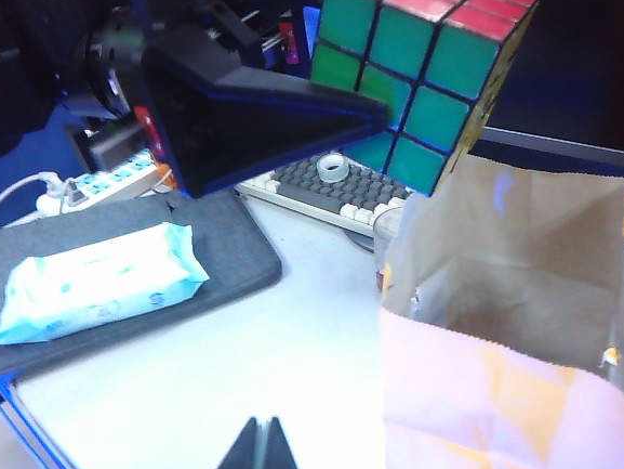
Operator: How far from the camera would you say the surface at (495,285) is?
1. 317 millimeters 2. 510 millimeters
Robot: 1
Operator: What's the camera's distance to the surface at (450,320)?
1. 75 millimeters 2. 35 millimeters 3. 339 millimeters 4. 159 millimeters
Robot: 3
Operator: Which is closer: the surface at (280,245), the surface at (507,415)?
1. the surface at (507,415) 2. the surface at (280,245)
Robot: 1
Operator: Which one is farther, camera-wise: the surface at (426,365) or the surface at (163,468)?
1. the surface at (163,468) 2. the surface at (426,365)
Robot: 1
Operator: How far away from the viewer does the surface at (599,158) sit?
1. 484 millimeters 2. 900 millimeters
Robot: 1
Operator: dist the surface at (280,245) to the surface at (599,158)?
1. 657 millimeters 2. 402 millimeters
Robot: 2
